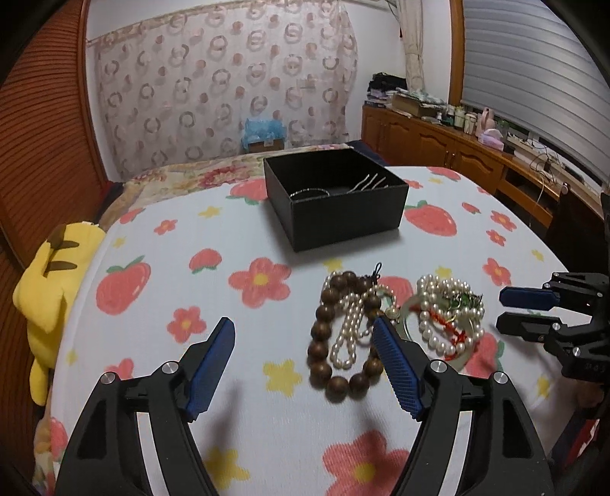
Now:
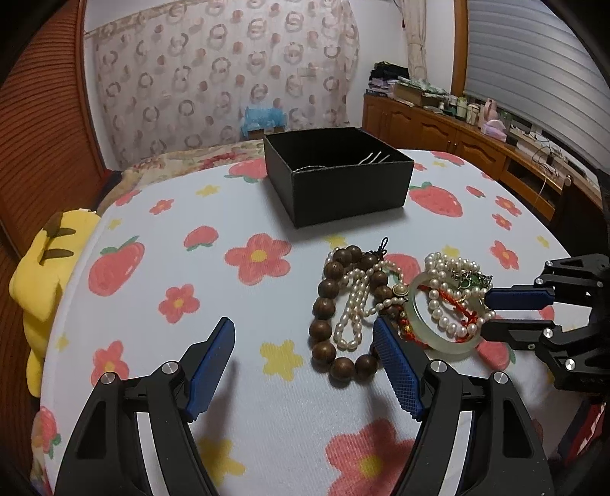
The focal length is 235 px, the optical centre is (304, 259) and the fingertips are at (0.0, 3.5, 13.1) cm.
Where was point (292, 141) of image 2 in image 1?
[291, 164]
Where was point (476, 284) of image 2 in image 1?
[466, 304]
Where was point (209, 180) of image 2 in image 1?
[211, 201]
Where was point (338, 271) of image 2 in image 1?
[334, 297]
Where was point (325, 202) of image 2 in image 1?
[323, 227]
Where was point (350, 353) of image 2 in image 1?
[345, 372]
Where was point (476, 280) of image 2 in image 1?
[466, 300]
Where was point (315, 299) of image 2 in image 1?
[312, 323]
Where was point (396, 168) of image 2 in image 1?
[391, 193]
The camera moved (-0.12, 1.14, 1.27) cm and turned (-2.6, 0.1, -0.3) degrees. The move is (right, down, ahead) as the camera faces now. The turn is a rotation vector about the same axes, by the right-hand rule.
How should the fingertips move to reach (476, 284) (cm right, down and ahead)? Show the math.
Same point in image 1: (466, 304)
Lens distortion: too large to triangulate
Estimated depth: about 15.0 cm
Right of the camera: about 13.7 cm
Down from the camera: about 1.9 cm
From the fingertips = (right, down, depth) - fingertips = (13.7, 1.9, 15.0) - (0.0, 3.5, 13.1) = (13.7, -1.6, 1.9) cm
Between the fingers? no
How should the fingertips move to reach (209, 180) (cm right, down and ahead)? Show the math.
Same point in image 1: (211, 201)
Lens distortion: too large to triangulate
Estimated depth: about 29.9 cm
Right of the camera: about -13.5 cm
Down from the camera: about -11.2 cm
From the fingertips = (right, down, depth) - fingertips = (-13.5, -11.2, 29.9) - (0.0, 3.5, 13.1) = (-13.5, -14.7, 16.8) cm
Between the fingers? no
